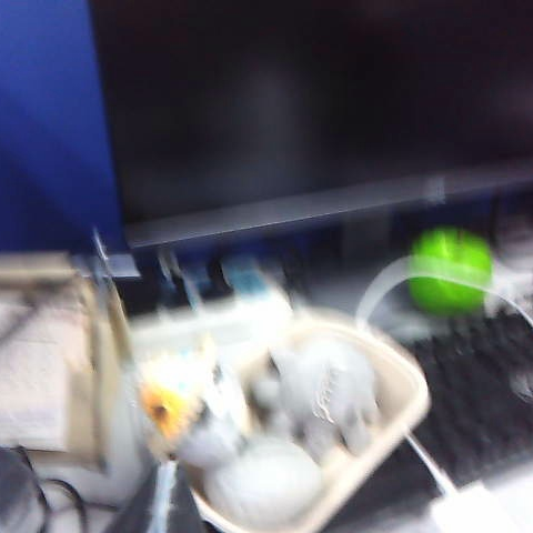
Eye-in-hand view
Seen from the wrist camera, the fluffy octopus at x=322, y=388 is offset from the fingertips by 0.078 meters to the right.
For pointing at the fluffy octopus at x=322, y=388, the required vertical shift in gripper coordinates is down.
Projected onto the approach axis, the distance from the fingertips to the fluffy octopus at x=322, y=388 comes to 0.189 meters.
